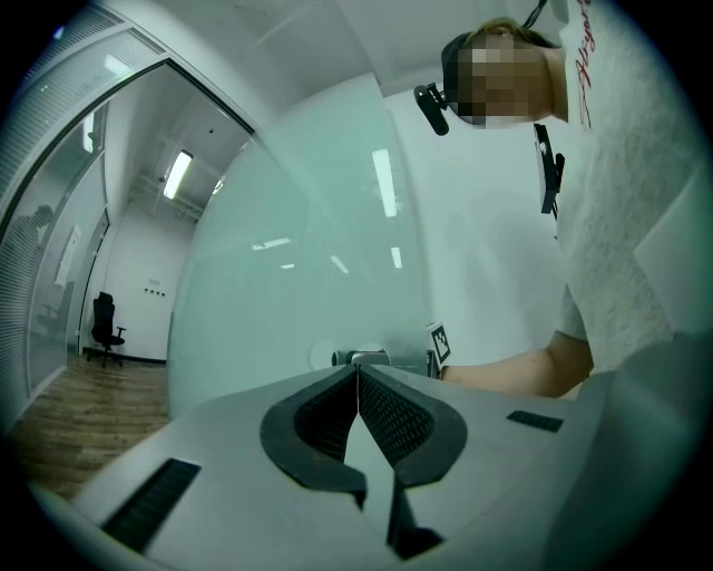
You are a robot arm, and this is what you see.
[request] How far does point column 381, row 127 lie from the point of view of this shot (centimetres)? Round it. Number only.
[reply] 64
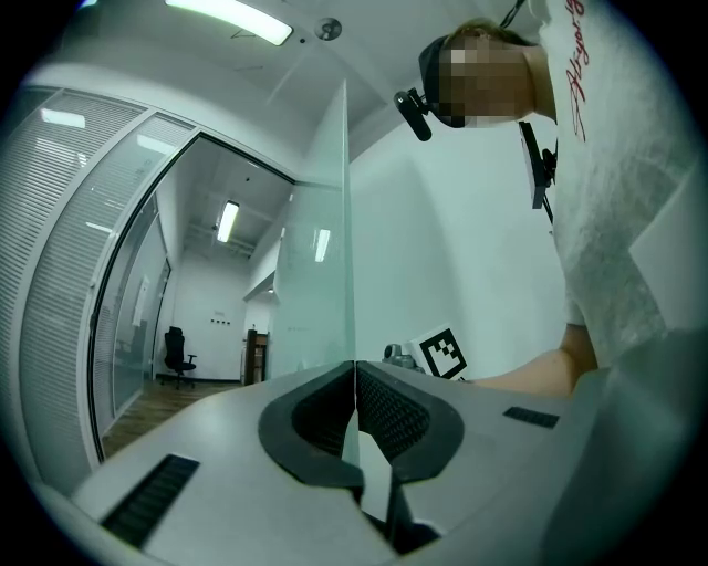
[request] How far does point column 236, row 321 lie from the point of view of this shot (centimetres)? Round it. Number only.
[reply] 327
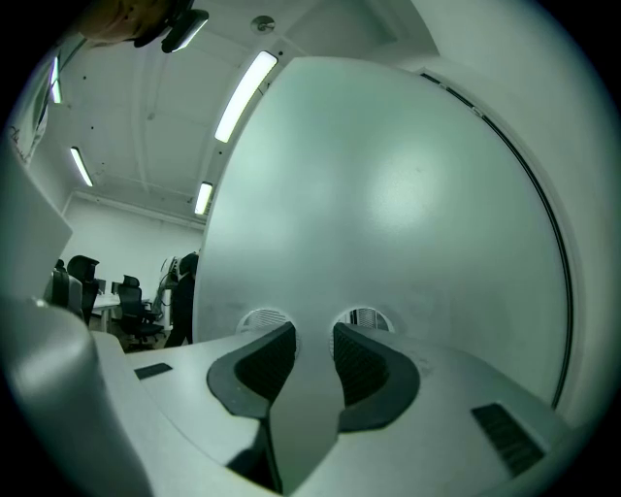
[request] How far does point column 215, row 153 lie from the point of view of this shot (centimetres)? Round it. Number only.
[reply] 228
